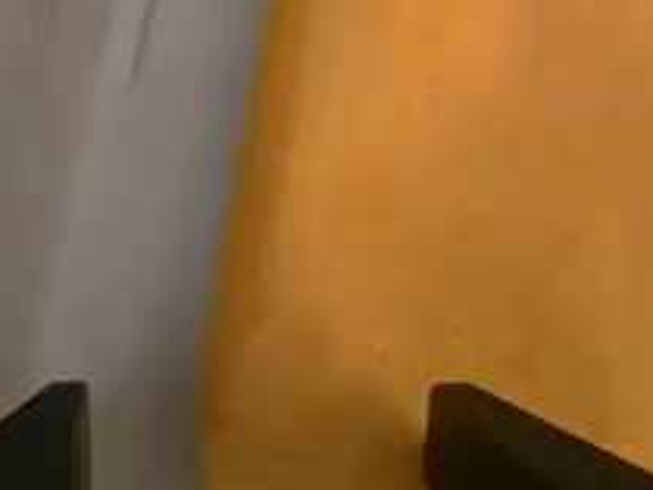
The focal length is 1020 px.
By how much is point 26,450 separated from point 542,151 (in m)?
0.072

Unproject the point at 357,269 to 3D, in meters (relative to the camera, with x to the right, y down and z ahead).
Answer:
(0.003, 0.003, 0.117)

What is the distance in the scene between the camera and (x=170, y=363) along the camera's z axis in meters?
0.116

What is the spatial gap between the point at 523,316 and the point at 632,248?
16mm

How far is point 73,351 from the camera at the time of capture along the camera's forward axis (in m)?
0.115

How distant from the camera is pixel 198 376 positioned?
0.116m

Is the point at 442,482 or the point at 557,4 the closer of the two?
the point at 442,482

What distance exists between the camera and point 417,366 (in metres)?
0.117

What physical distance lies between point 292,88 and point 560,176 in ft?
0.109

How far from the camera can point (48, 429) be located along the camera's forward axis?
0.284 feet

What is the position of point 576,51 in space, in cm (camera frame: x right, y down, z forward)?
(3.0, -2.3, 12.8)

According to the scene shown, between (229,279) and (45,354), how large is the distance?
23mm

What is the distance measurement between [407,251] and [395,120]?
0.051 ft

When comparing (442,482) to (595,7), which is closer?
(442,482)

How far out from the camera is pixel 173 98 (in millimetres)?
122

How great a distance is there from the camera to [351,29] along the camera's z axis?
4.78 inches

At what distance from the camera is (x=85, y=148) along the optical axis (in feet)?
0.392

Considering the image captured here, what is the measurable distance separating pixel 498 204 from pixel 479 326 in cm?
1.4

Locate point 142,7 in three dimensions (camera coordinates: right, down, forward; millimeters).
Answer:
(-23, -29, 124)

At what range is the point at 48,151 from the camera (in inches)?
4.67
